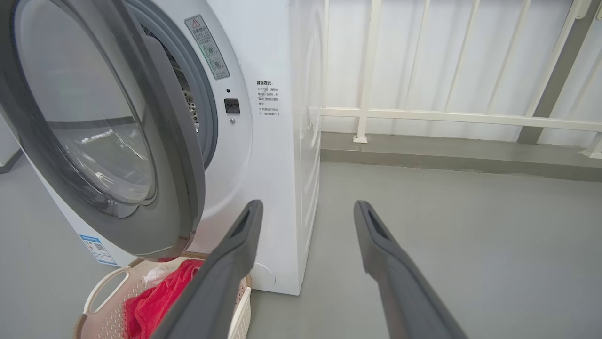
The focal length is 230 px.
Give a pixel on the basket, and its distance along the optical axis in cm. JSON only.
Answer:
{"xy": [101, 286], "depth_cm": 44.5}

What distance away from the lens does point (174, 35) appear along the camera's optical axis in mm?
312

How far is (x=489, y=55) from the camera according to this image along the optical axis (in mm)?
1029

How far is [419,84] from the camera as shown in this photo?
118.3 centimetres

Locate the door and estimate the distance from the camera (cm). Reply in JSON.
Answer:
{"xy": [178, 156], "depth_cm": 23.4}

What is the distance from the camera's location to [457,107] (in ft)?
3.824

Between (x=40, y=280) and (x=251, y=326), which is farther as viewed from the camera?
(x=40, y=280)

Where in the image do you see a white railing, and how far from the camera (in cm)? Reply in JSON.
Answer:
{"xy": [371, 71], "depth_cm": 108.2}

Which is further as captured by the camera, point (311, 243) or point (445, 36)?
point (445, 36)

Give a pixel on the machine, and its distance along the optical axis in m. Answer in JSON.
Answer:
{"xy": [277, 188], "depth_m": 0.393}

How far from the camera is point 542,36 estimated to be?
943 mm

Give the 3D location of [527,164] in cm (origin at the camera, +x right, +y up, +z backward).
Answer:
(106.2, 10.6, -103.0)

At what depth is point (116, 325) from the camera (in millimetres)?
461

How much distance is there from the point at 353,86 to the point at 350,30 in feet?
0.852

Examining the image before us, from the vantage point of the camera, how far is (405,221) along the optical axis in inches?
32.00

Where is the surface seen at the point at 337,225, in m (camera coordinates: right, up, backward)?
(0.135, -0.132, -0.806)

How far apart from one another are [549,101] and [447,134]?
1.495 feet

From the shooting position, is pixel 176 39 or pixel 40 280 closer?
pixel 176 39

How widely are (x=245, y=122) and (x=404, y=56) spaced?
1141 mm

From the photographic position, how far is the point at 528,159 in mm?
1046

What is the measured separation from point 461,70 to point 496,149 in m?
0.443
